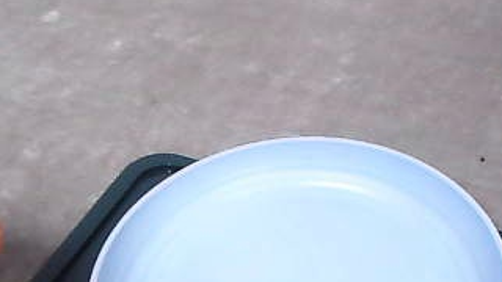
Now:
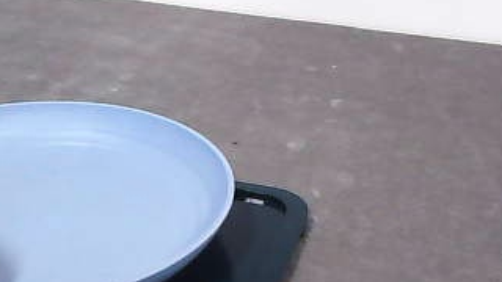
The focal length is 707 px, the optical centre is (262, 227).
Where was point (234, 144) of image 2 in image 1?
[482, 162]
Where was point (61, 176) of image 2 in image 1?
[310, 230]
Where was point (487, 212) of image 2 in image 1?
out of view
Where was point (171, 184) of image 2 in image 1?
[429, 246]
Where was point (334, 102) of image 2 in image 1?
out of view
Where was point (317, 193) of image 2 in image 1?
out of view
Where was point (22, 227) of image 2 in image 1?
out of view
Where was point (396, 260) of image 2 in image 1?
out of view
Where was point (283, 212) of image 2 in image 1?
out of view
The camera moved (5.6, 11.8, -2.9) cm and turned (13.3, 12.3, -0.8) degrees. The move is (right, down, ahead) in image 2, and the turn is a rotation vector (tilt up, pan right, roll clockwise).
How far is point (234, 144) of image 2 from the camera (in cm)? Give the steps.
Same point in image 1: (482, 162)
Lens distortion: small
Without the rotation = (482, 162) rotated by (-13.3, -12.3, 0.8) degrees = (324, 329)
Disparity in y = 329 - 144 = 185 px
Pixels from centre = 329 - 227 = 102 px
Depth = (focal length · move down - pixels from centre · move ahead) / disparity = (707 · 11.8 - 102 · (-2.9)) / 185 = (8342.6 - (-295.8)) / 185 = 8638.4 / 185 = 46.7 cm
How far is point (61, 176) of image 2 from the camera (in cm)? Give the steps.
Same point in image 1: (310, 230)
Lens distortion: small
Without the rotation = (310, 230) rotated by (-13.3, -12.3, 0.8) degrees = (155, 398)
Disparity in y = 398 - 176 = 222 px
Pixels from centre = 398 - 227 = 171 px
Depth = (focal length · move down - pixels from centre · move ahead) / disparity = (707 · 11.8 - 171 · (-2.9)) / 222 = (8342.6 - (-495.9)) / 222 = 8838.5 / 222 = 39.8 cm
